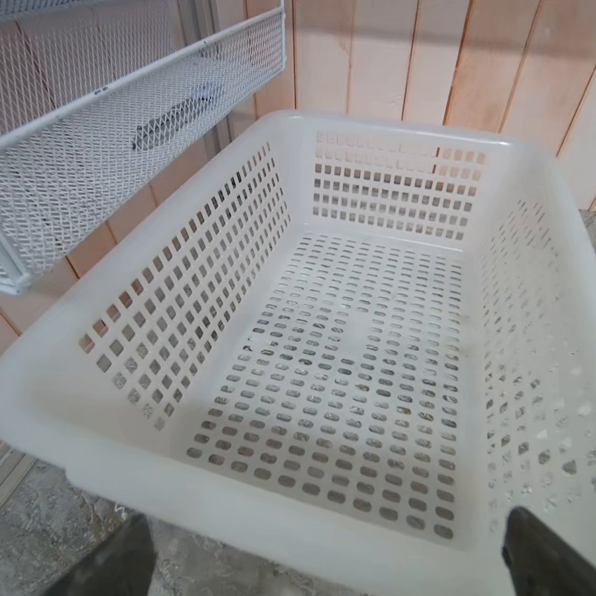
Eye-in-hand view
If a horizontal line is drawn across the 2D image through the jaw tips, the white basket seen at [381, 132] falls above it.
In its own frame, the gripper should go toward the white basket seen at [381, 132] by 2.2 inches to the right and 3.6 inches up.
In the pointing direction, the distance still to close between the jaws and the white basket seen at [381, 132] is 12.6 inches.
